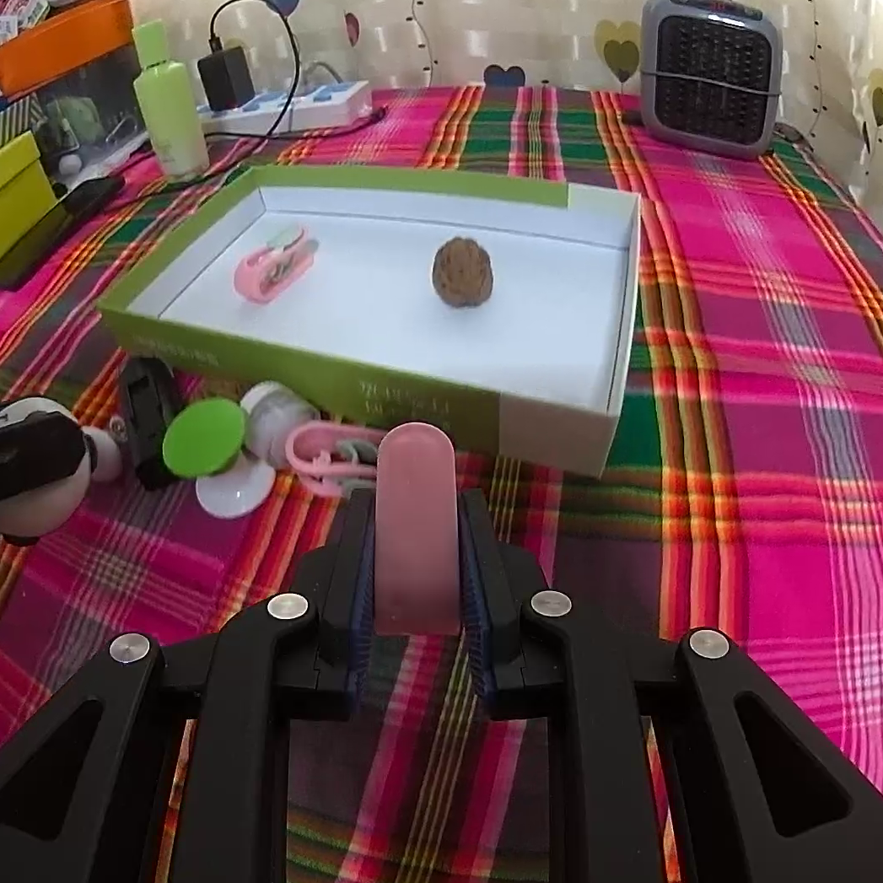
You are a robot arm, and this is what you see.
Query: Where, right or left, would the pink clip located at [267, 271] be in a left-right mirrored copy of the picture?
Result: right
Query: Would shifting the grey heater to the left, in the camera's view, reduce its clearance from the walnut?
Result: yes
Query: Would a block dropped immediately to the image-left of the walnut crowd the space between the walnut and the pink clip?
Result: yes
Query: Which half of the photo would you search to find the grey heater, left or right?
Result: right
